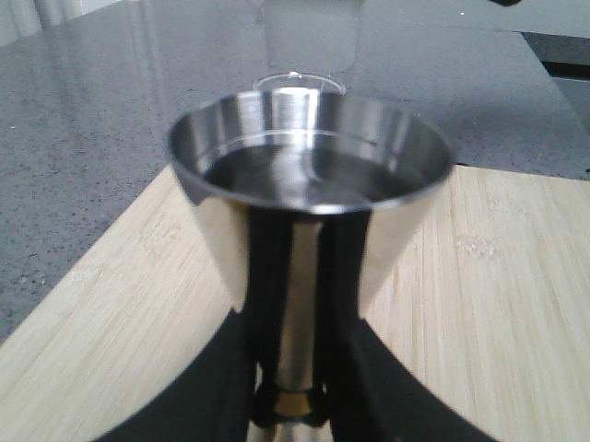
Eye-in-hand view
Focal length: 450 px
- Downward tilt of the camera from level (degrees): 37
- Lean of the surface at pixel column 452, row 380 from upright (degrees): 89
